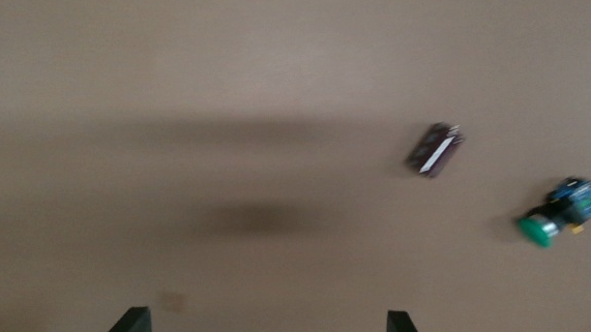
**If the small dark block located at x=433, y=148 were shoved straight toward the green-capped switch, which way would it slide in the camera's view, left or right?**
right

**If you cropped rows off the bottom of the photo one at a time, which of the green-capped switch or the small dark block located at x=433, y=148 would disappear first?**
the green-capped switch

**Which way, left or right in the image, would the small dark block located at x=433, y=148 be shoved if the green-capped switch were pushed straight into it?**
left

**If the image is read out row by row starting from the top, is the small dark block located at x=433, y=148 reached after the green-capped switch?**
no

